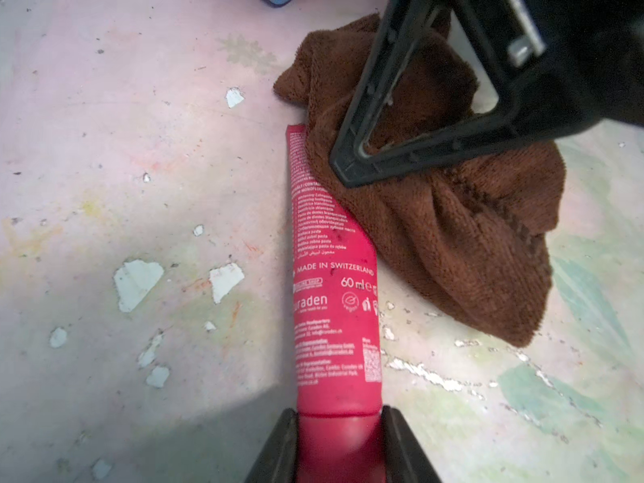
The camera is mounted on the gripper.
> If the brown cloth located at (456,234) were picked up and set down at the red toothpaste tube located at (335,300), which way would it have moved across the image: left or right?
left
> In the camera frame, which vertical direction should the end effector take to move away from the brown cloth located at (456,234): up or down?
down
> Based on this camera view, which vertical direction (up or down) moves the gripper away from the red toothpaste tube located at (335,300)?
down
